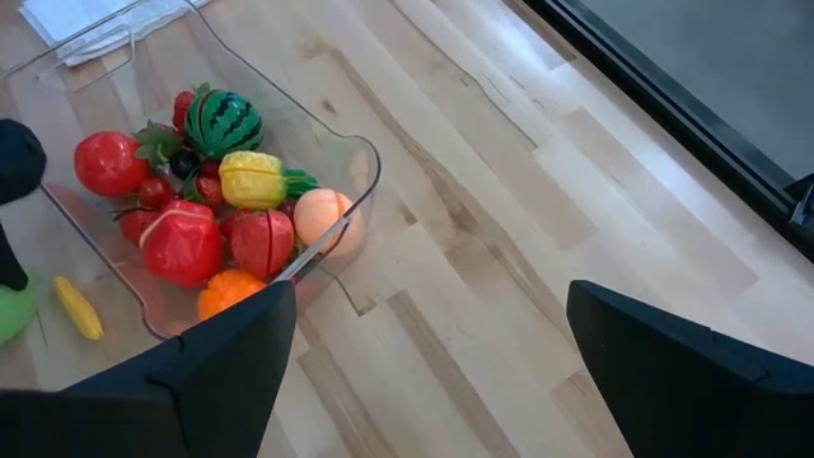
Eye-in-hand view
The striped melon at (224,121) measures 2.3 in across.
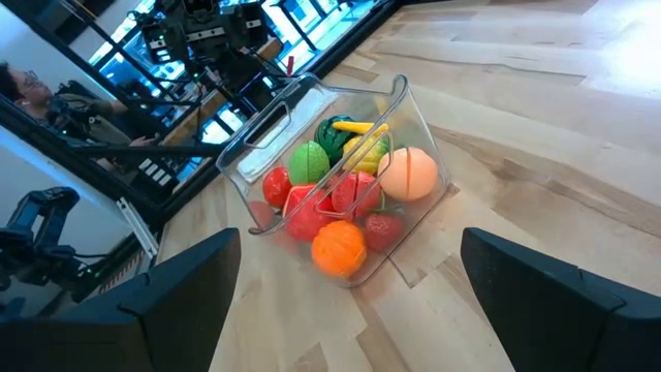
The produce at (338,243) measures 1.7 in across.
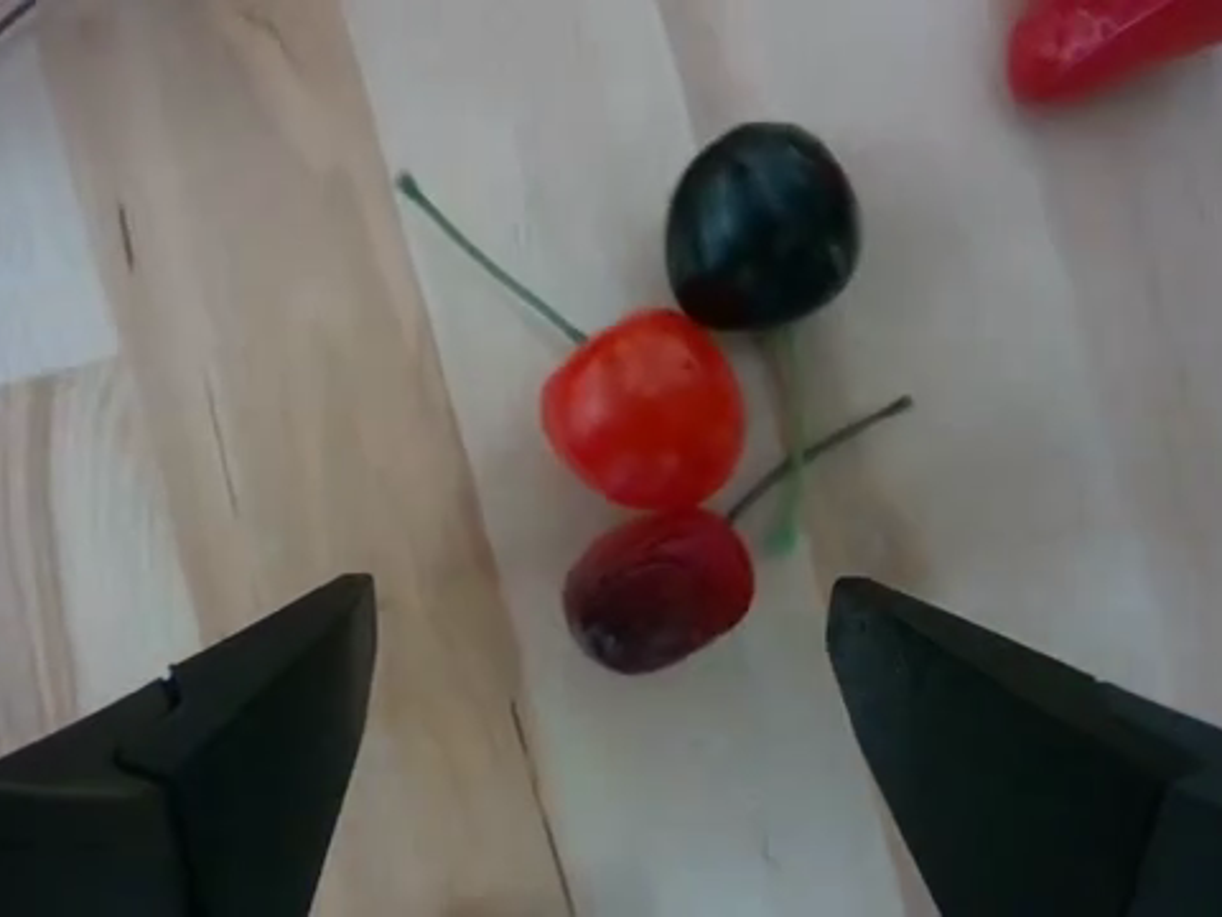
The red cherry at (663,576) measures 1.0 in across.
